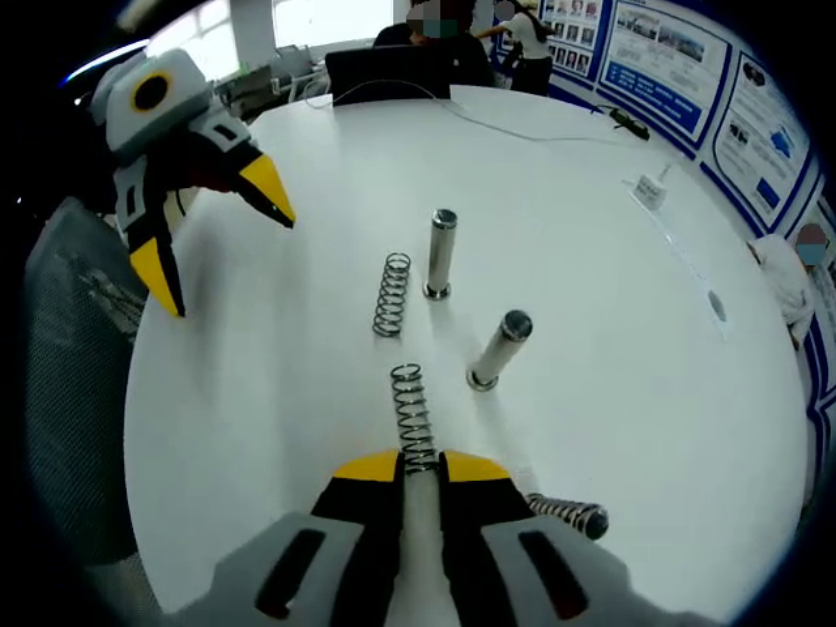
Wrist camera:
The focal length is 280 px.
[request] If a level laser beam moves downward across the image from its top, which of the bare metal pin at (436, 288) or the spring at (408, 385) does it cross first?
[reply] the bare metal pin
[request] If the photo is revealed on screen with a downward wipe, which of the spring or the bare metal pin shows up first?
[reply] the bare metal pin
